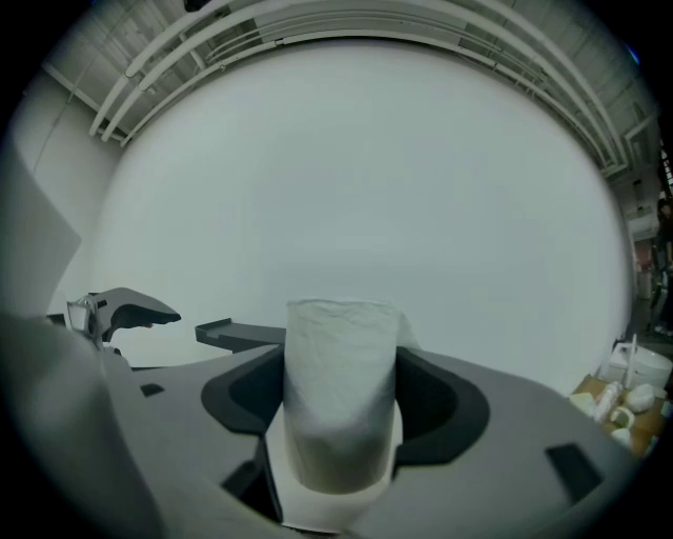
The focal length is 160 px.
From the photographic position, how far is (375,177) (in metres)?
0.264

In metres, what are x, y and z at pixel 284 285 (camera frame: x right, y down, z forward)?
(-0.093, 0.031, 0.264)

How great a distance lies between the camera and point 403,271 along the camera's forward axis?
24.5 centimetres

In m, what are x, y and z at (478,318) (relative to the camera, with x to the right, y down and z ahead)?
(0.253, 0.091, 0.224)

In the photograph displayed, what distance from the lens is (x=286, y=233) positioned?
27.1 centimetres

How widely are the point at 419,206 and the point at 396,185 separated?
55mm

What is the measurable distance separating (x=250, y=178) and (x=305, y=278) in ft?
0.831

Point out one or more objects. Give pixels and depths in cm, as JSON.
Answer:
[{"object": "new roll", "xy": [339, 401], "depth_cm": 7.9}]

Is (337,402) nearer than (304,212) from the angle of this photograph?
Yes

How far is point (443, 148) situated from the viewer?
0.259 meters

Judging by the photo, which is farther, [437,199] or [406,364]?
[437,199]

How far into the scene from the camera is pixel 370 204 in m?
0.260

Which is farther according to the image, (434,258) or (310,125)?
(310,125)

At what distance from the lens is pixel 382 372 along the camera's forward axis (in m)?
0.089

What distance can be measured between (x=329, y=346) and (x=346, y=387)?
28 millimetres

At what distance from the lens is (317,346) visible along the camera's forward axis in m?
0.088

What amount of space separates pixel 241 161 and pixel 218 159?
0.098 m

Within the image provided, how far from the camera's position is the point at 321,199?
27.0 centimetres
